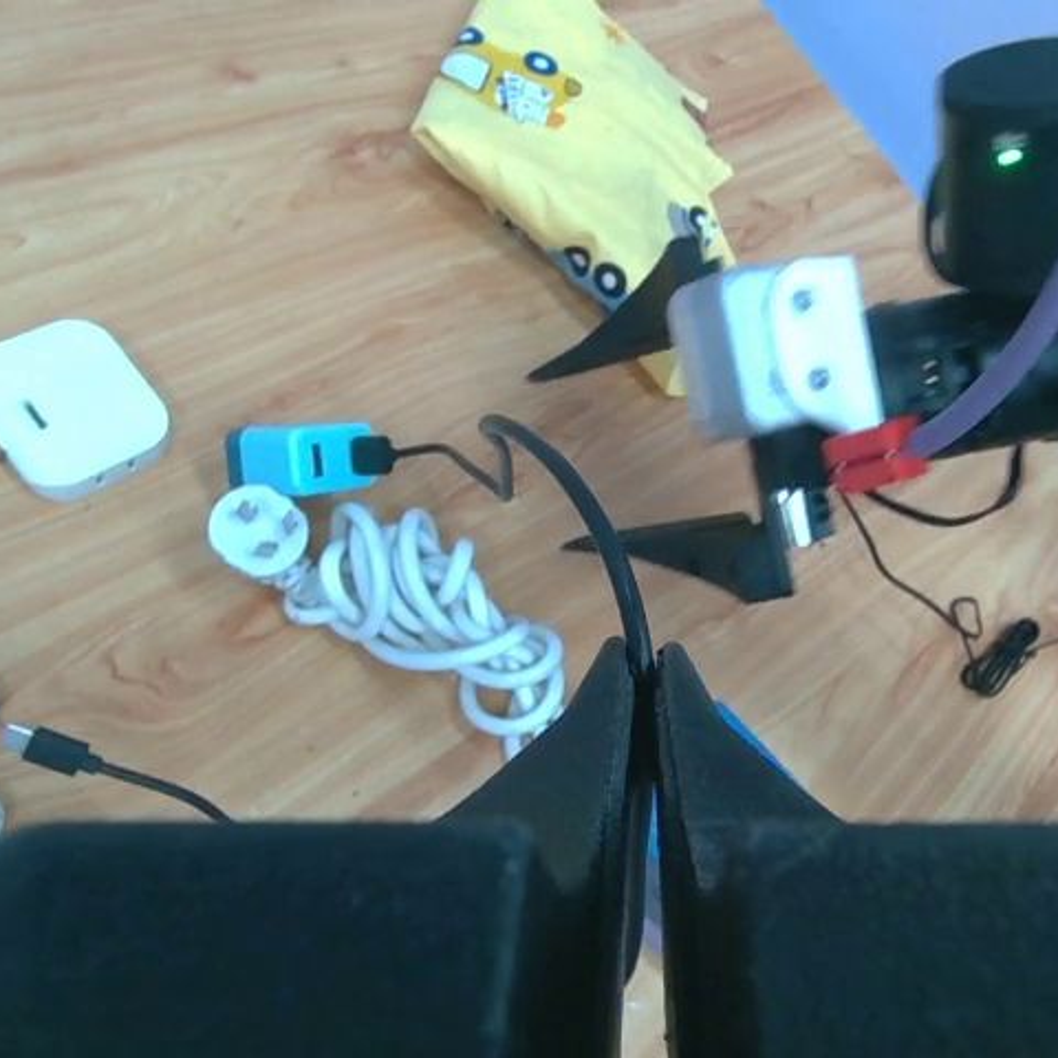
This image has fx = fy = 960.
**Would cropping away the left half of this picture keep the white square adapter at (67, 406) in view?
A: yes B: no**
B

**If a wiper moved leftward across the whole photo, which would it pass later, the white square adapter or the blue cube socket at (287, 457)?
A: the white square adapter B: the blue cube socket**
A

